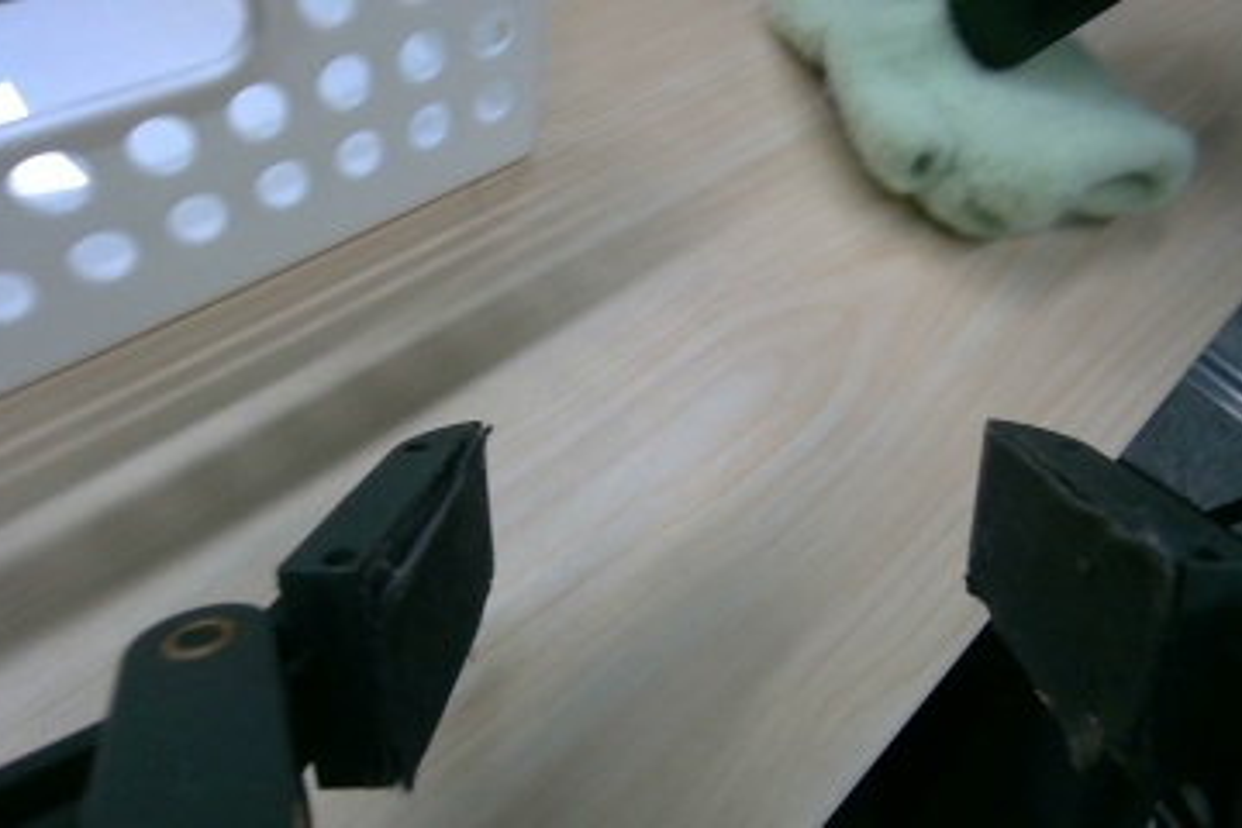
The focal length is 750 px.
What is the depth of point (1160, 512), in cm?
7.1
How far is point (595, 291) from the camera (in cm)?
15.9
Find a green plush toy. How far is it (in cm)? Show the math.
Location: (1022, 146)
Edges: (829, 80), (1182, 188)
Size in the image = sqrt((1182 - 829)^2 + (188 - 80)^2) = 369 px
Physical size: about 9.2 cm
Distance = focal length * physical size / size in the image = 750 * 9.2 / 369 = 18.7 cm
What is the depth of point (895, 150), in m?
0.180
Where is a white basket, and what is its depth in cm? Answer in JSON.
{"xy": [232, 163], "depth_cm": 12.1}
